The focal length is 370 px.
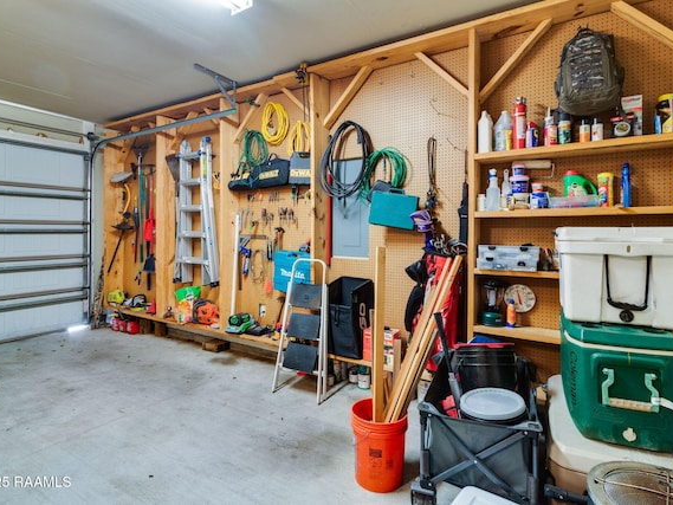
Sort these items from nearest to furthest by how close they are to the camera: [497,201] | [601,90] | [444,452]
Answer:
[444,452]
[601,90]
[497,201]

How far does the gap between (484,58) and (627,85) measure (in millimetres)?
983

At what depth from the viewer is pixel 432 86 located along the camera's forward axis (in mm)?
3060

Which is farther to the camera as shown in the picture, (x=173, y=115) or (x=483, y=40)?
(x=173, y=115)

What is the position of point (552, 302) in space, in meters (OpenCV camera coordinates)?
(1.57, 0.36, 2.64)

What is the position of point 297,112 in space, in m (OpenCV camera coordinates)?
(-0.40, -1.44, 3.81)

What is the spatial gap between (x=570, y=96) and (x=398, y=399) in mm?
2103

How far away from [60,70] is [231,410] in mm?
3678

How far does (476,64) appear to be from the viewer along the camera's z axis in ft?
8.83

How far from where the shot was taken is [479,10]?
2.58m

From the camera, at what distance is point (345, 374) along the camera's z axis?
343 cm

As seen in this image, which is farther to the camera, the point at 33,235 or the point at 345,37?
the point at 33,235

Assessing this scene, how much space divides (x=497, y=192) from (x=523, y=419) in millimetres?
1575

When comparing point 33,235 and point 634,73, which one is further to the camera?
point 33,235

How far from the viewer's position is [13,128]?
4724 mm

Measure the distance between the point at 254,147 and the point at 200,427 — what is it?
2876mm

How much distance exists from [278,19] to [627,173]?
2.59 m

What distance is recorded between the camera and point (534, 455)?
1554 mm

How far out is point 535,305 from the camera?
106 inches

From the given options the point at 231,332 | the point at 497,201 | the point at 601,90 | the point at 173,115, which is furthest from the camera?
the point at 173,115

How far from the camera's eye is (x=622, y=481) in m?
1.19

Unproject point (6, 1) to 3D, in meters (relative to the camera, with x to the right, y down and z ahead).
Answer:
(-2.27, -1.72, 2.58)

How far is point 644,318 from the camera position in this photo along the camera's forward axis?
5.12 ft
